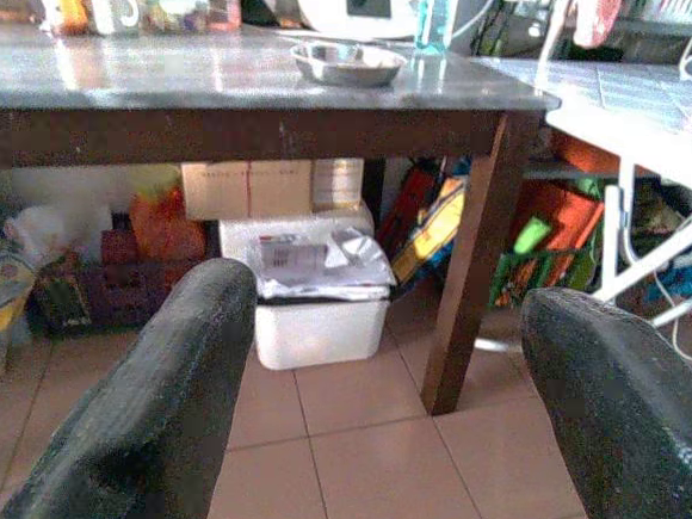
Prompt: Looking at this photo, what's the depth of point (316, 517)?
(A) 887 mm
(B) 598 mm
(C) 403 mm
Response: A

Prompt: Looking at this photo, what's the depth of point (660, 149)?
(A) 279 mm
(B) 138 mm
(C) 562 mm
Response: C

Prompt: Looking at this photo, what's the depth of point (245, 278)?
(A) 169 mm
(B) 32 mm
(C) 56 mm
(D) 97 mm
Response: D

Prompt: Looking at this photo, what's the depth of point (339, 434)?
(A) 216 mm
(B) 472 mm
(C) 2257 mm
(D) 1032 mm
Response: D

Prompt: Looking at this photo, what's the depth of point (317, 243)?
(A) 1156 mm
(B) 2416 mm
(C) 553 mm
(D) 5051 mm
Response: A

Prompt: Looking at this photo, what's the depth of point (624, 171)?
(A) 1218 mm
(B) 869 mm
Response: B

